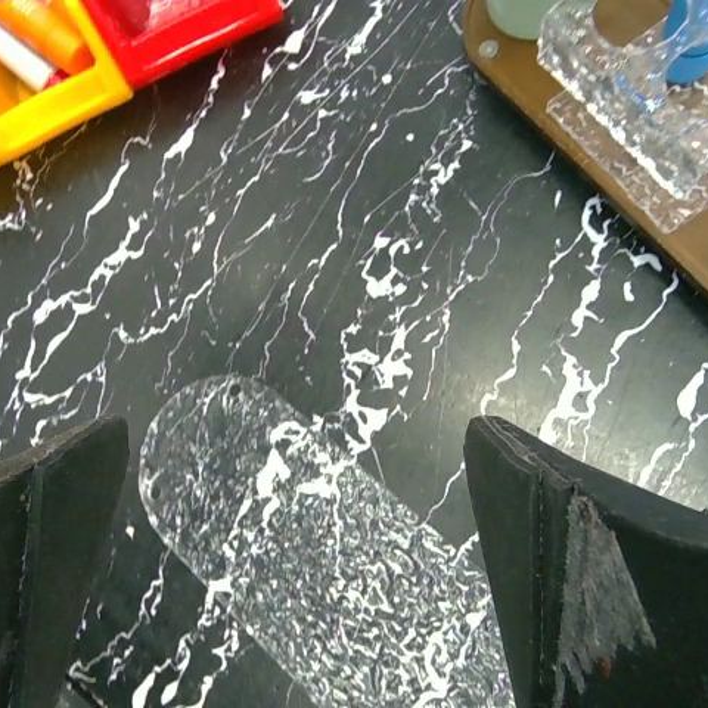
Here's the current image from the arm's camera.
(1) Moving the red box at 151,47 the least distance sideways to touch a side border, which border, right or left, would it touch?
Solution: left
(2) To approach the yellow bin at 16,118, should a gripper at the image's centre head left or right in the picture?
Solution: left
